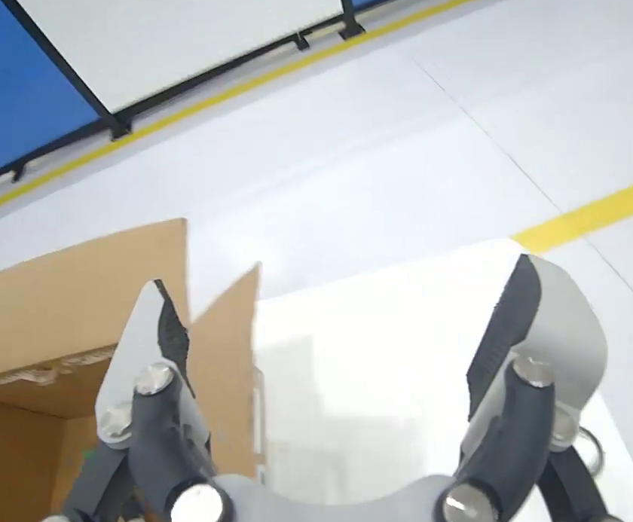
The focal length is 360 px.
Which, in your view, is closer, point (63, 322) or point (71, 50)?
point (63, 322)

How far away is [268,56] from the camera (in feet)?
7.103

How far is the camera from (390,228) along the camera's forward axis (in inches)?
50.18

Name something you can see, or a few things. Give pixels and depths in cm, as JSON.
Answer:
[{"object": "box", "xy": [29, 379], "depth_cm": 38.9}]

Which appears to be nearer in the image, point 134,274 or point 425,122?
point 134,274

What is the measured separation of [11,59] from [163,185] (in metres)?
1.019

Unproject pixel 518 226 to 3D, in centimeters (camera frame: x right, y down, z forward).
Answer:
(63.7, -9.8, 112.0)

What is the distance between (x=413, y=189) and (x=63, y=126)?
81.27 inches

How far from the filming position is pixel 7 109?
199.8cm

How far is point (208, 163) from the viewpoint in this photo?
5.804 feet

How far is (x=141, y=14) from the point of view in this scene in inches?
71.09

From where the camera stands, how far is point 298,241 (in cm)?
136.7

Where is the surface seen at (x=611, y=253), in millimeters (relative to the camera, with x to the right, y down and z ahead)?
(844, -12, 971)

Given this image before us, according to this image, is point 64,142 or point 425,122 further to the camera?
point 64,142

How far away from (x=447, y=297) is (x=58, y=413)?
52.0 cm

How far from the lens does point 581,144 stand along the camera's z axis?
1212mm

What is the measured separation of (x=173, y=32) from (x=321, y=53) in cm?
78.4

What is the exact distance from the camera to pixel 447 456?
1.199ft
